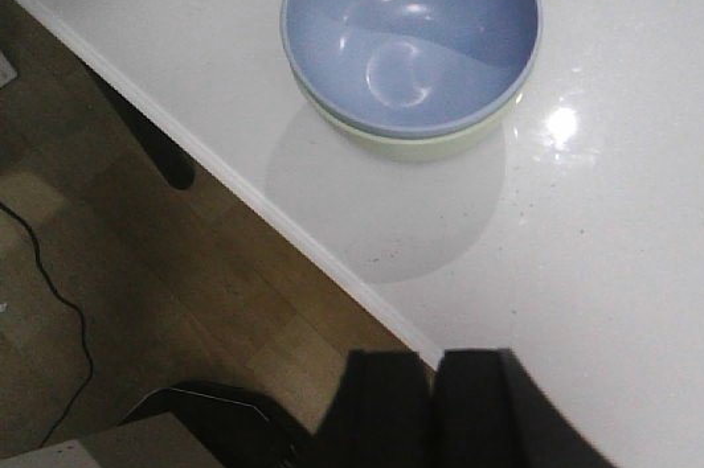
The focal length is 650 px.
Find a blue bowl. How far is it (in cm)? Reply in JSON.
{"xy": [413, 21], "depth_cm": 39.8}
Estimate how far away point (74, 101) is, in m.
1.336
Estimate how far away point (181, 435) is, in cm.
88.5
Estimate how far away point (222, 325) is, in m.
1.149
